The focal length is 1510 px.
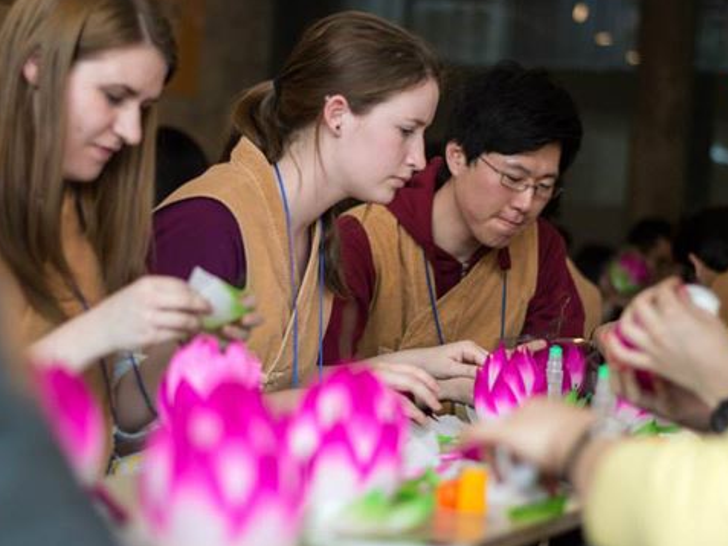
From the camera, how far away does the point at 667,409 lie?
6.36 ft

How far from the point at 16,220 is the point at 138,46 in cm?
33

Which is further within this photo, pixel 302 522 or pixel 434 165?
pixel 434 165

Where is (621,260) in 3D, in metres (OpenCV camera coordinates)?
(1.16, -0.06, 6.83)

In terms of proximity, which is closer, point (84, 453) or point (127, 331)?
point (84, 453)

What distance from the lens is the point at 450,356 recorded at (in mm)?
3029

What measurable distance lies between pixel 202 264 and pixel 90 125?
555mm

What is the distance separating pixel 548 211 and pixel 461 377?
133 centimetres

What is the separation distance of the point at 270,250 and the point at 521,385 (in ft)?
1.96

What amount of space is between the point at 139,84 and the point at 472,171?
4.88 feet

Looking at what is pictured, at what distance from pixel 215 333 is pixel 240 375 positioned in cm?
27

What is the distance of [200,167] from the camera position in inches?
170

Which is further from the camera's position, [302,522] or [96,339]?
[96,339]

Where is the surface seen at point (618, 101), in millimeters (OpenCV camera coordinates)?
(1708, -1151, 10133)

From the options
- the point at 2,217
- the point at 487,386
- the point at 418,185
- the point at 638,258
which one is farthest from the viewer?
the point at 638,258

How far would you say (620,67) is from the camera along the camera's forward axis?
10094 mm

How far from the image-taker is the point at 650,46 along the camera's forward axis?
373 inches

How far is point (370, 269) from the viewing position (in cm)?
363

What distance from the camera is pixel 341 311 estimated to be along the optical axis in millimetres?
3320

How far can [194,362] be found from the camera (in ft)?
6.40

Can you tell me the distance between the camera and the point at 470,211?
12.1 ft

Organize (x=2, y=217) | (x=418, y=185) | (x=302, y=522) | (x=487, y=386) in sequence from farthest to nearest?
(x=418, y=185), (x=487, y=386), (x=2, y=217), (x=302, y=522)

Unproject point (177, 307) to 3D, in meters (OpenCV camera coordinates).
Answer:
(-0.25, 0.05, 2.04)
